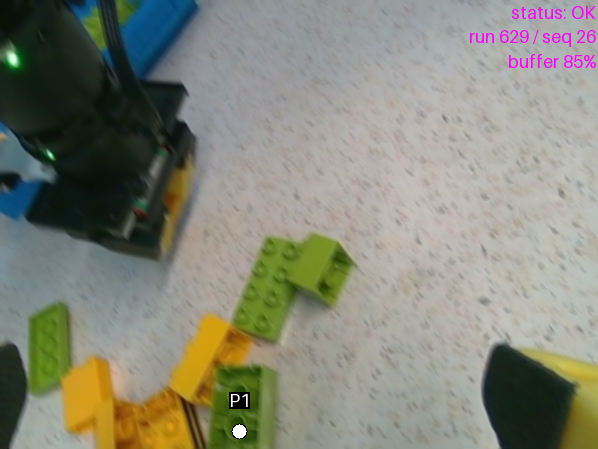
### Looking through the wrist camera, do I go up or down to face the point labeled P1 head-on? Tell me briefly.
It has to go down to point at the point labeled P1.

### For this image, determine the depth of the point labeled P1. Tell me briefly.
Estimated at 260 millimetres.

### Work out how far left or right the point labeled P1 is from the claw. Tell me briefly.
Something like 8 millimetres left.

